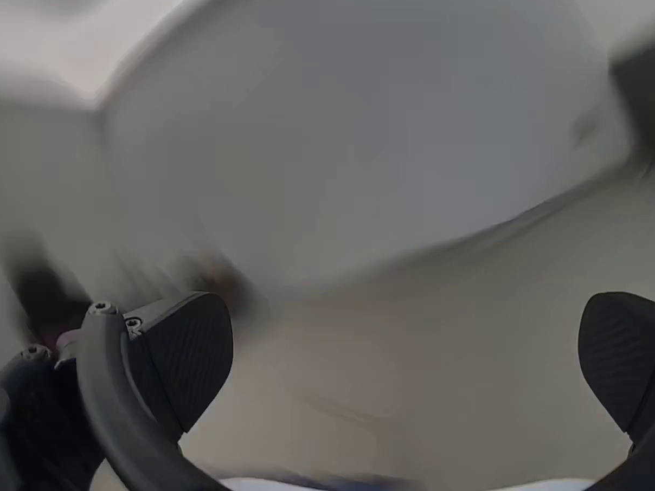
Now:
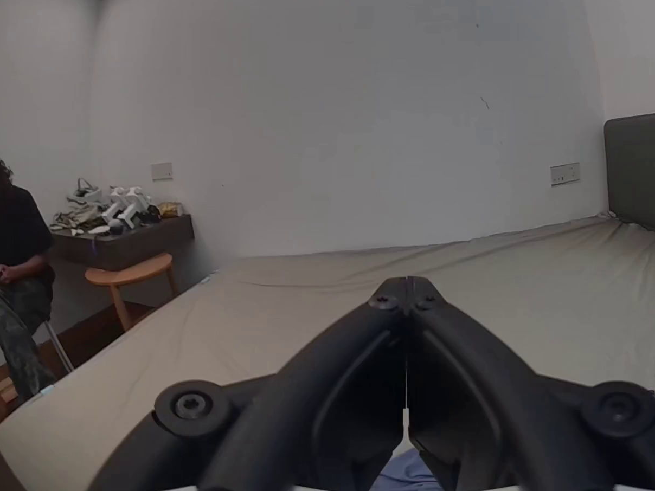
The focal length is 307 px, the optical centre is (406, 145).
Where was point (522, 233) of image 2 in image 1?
[559, 195]
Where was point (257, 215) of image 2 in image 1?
[302, 248]
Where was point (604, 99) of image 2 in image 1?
[600, 44]
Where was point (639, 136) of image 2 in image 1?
[644, 68]
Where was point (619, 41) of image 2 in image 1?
out of view
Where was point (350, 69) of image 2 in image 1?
[351, 86]
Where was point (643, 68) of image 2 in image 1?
[627, 1]
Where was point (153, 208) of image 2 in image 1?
[201, 268]
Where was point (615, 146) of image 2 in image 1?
[624, 85]
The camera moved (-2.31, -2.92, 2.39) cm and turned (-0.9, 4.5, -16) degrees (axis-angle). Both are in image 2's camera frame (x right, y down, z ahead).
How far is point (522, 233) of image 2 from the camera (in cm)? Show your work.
Match in image 1: (559, 195)
Lens distortion: too large to triangulate
Depth by eye ≈ 137.8 cm
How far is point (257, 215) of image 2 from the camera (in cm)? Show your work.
Match in image 1: (302, 248)
Lens distortion: too large to triangulate
Depth by eye ≈ 141.7 cm
